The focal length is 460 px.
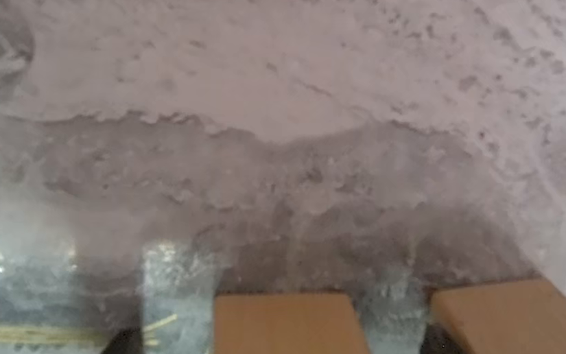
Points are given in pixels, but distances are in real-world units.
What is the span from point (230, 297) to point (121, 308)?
0.022m

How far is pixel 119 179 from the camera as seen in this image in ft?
0.284

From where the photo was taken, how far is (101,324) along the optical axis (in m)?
0.100

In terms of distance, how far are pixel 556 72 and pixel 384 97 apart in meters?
0.036

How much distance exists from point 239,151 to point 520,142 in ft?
0.192

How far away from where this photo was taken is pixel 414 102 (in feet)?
0.291

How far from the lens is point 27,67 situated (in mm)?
75

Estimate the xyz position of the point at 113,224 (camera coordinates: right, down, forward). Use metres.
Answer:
(-0.032, 0.008, 0.091)

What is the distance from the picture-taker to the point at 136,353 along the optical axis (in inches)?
3.87

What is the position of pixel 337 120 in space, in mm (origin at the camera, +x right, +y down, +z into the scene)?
(10, -11, 88)

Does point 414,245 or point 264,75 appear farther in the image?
point 414,245

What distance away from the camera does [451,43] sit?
0.277ft

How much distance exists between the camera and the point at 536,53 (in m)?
0.088

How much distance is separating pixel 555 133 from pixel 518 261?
3.0 cm

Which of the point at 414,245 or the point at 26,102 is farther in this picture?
the point at 414,245

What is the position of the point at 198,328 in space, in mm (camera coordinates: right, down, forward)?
(-18, 29, 105)

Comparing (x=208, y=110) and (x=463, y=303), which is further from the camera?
(x=463, y=303)

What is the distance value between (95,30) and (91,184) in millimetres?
27

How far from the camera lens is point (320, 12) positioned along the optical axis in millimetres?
78

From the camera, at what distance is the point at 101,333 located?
0.101 m
